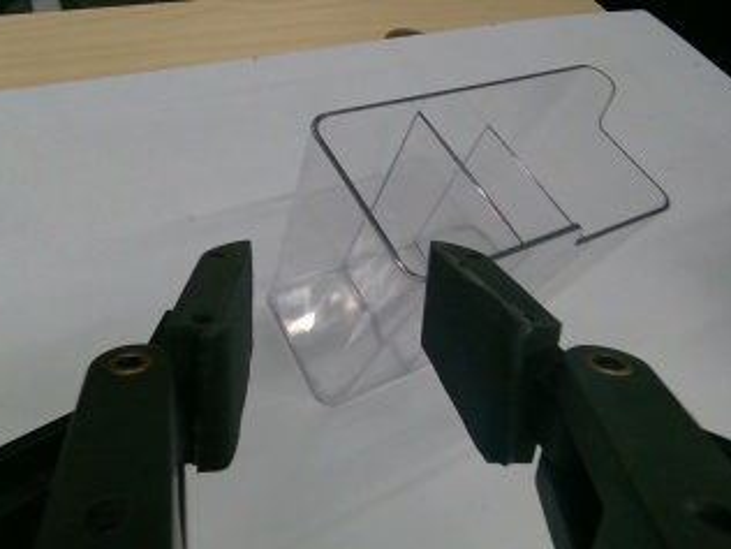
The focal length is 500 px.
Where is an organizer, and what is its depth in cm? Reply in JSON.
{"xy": [484, 167], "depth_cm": 22.2}
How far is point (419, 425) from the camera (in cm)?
21.3
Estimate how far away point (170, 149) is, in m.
0.267
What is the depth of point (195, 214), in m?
0.249
